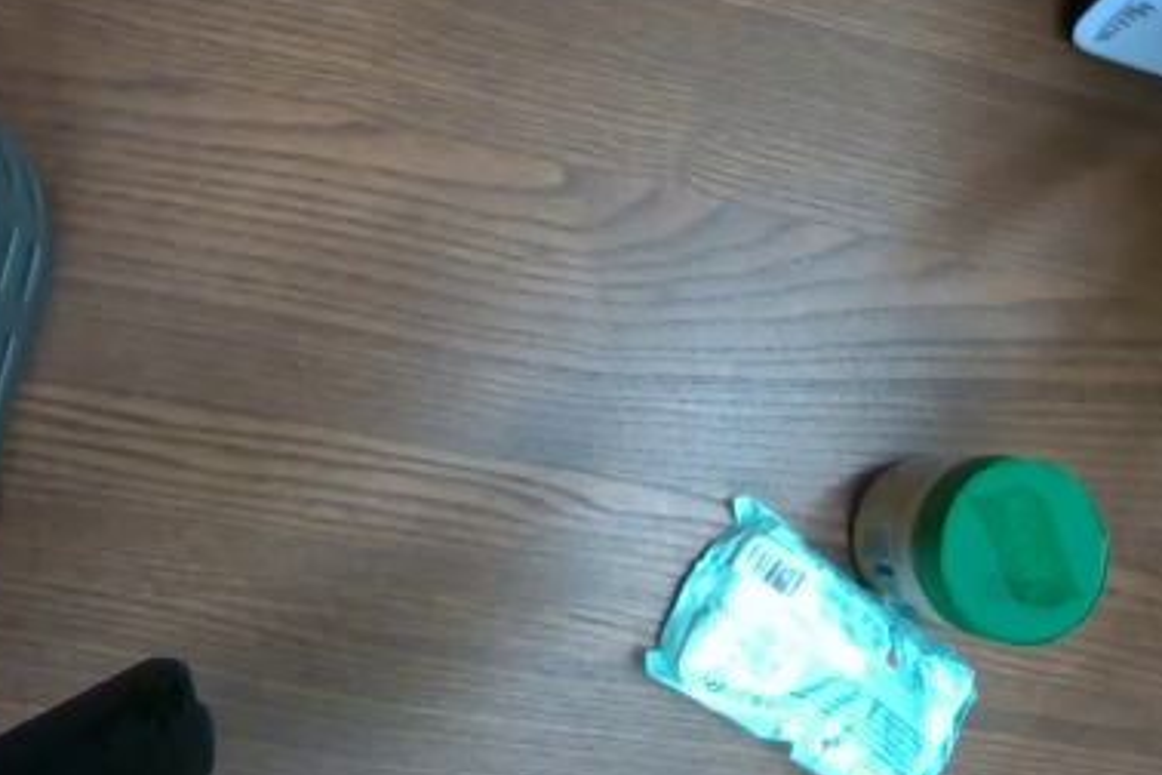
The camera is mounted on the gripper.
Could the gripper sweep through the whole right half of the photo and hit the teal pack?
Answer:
yes
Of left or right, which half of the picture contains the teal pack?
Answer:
right
